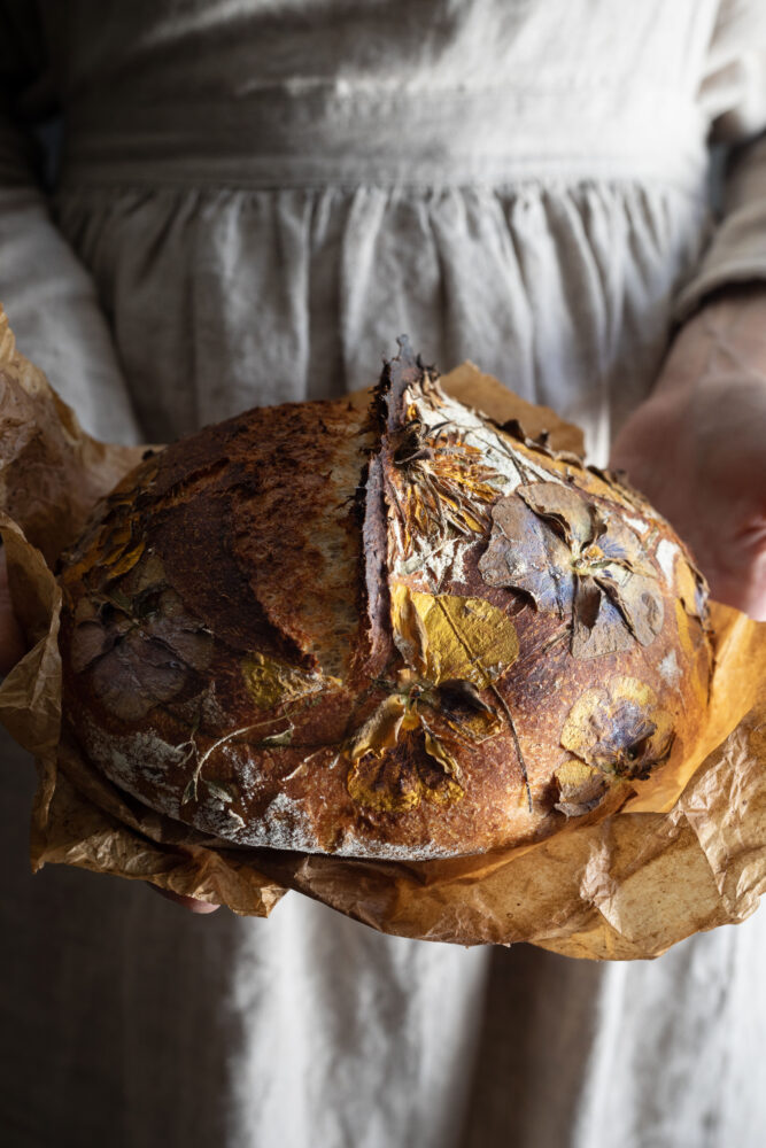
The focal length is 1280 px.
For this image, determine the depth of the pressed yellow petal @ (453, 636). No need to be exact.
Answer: The depth is 43 cm.
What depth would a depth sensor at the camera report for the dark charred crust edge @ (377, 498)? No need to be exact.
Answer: Around 44 cm.
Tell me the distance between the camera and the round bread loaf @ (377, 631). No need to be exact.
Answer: Roughly 43 cm from the viewpoint.
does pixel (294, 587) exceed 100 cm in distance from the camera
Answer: Nope.
